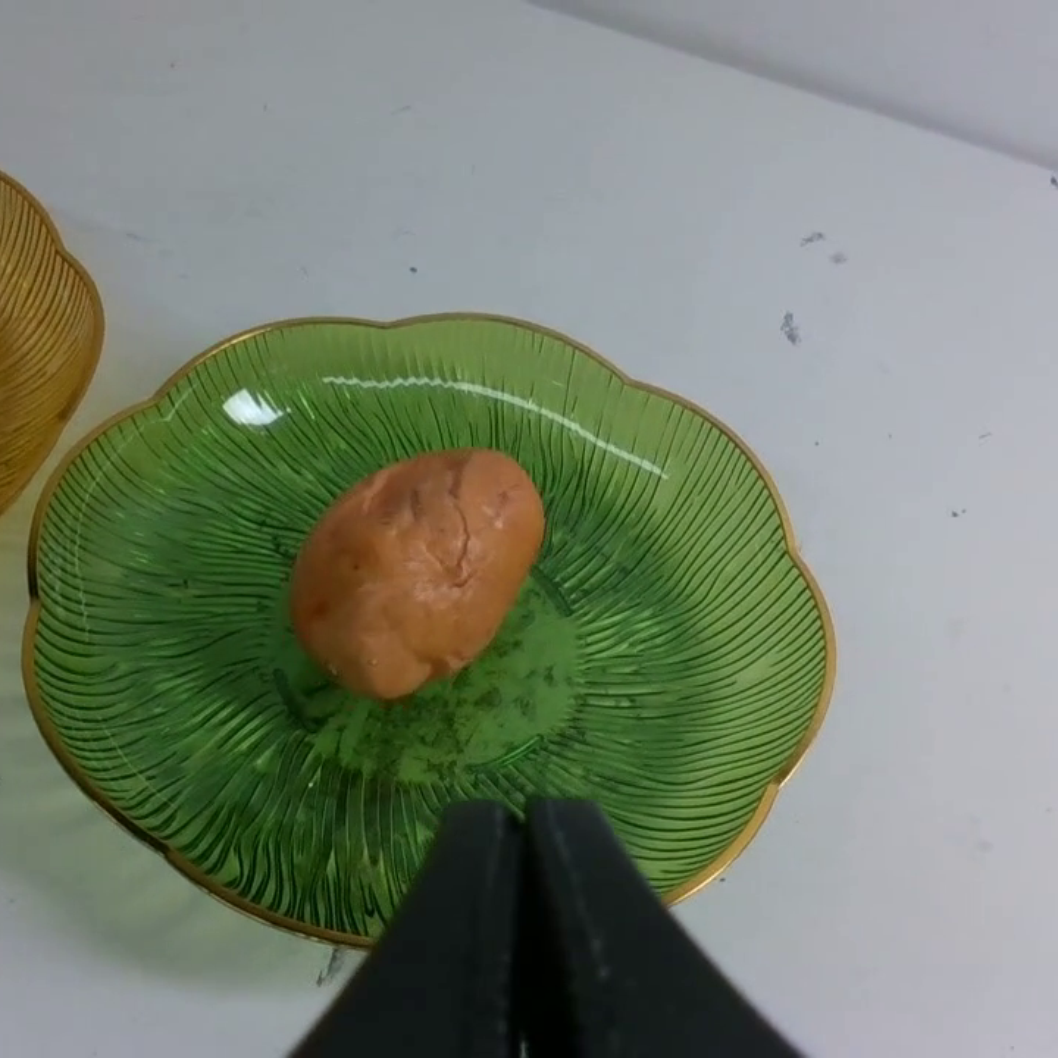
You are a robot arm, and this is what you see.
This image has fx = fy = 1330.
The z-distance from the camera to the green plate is 0.44 m.
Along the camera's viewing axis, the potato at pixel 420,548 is 0.39 m out.
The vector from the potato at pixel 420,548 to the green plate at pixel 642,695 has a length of 0.10 m.
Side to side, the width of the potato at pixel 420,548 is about 0.06 m.
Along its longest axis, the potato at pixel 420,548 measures 0.09 m.
